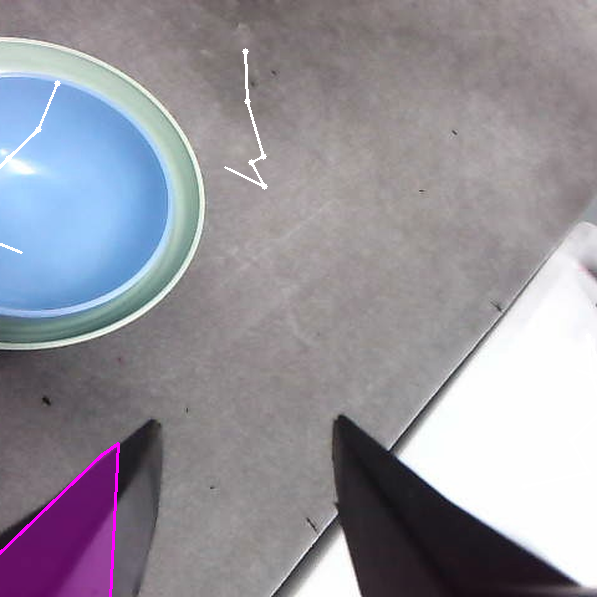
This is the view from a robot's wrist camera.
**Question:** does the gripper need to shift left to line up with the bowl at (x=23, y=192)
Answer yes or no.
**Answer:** Yes

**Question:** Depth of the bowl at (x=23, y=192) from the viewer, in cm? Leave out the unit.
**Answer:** 32.9

